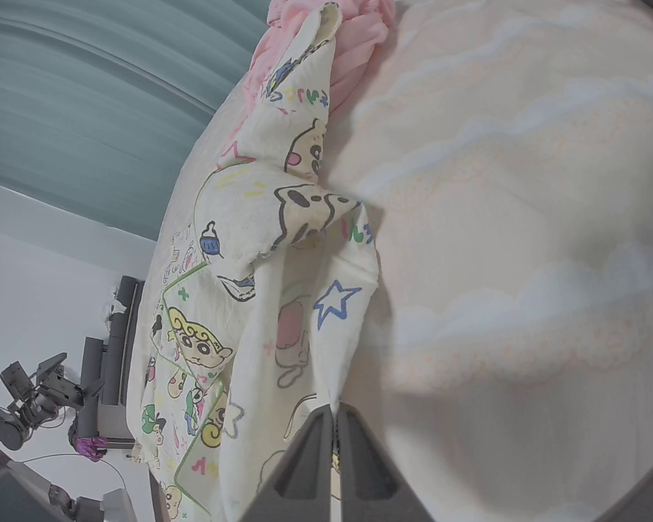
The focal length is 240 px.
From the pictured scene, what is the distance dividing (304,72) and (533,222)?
0.485 ft

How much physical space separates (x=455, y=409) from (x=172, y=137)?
1.847m

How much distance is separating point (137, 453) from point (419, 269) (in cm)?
57.5

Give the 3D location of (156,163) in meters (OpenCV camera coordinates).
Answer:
(-1.230, -0.735, 1.440)

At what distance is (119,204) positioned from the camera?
1680 mm

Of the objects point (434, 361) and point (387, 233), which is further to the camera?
point (387, 233)

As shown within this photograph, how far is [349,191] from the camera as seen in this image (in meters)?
0.132

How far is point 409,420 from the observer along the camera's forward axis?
6.9 cm

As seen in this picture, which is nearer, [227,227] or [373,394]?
[373,394]

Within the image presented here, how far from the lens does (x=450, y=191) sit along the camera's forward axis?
0.295 feet

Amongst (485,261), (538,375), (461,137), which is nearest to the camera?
(538,375)

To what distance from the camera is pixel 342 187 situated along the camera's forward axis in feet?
0.452

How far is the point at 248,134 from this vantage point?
11.6 centimetres

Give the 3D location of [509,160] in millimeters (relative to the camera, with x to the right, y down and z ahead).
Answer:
(71, -41, 75)

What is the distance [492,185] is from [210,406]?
0.212 m

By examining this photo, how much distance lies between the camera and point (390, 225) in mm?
104

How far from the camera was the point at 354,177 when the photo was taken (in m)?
0.134

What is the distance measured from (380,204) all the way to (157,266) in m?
0.803

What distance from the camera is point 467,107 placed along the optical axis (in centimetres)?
9.6

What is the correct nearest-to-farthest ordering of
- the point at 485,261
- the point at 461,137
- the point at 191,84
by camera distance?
the point at 485,261 < the point at 461,137 < the point at 191,84

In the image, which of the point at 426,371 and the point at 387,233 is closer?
the point at 426,371

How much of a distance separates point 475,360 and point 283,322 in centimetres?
7.8

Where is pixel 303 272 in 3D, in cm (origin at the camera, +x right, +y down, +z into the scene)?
(-1.1, 0.5, 11.0)
